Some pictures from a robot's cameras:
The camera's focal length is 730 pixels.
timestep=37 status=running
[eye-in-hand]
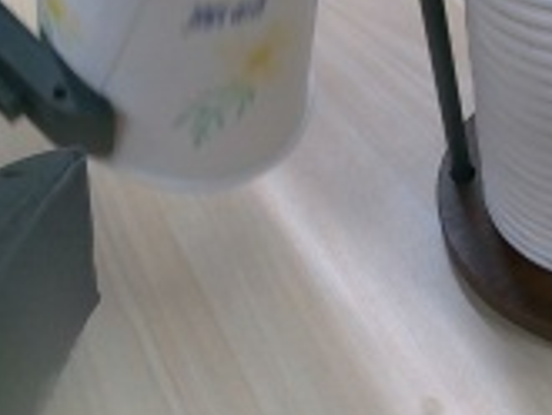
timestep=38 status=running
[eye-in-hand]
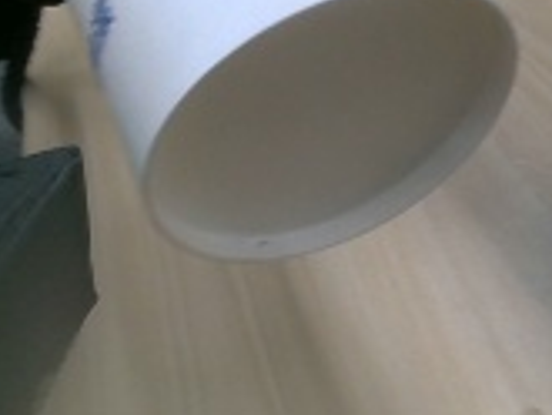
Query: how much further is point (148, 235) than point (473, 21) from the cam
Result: Roughly 8.0 inches.
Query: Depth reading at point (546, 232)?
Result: Roughly 9.2 inches.
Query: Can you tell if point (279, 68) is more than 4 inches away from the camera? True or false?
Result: False.
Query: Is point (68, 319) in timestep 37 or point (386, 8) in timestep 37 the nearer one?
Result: Point (68, 319) in timestep 37.
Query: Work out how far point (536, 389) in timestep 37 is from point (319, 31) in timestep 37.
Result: Roughly 7.3 inches.
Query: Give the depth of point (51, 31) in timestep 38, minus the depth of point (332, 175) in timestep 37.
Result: 5.8 inches.
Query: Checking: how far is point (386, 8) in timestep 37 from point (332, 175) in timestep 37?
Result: Roughly 3.8 inches.
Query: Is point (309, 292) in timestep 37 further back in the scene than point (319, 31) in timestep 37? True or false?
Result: False.
